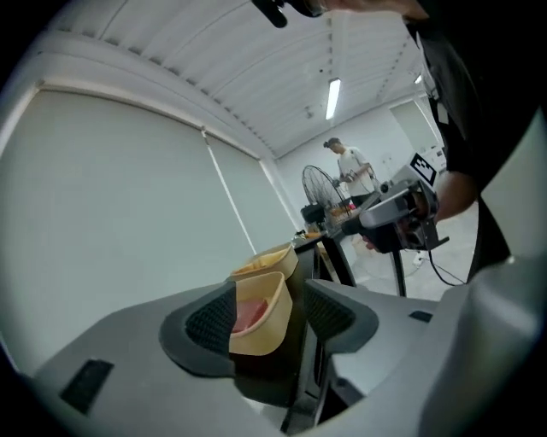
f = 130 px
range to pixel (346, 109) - 2.44 meters
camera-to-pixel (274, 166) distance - 3.22 meters
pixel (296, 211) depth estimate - 3.06 meters
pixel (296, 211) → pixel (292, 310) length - 2.98 meters
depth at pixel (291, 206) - 2.94 meters
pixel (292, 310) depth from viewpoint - 0.15 meters
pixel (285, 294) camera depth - 0.15 meters
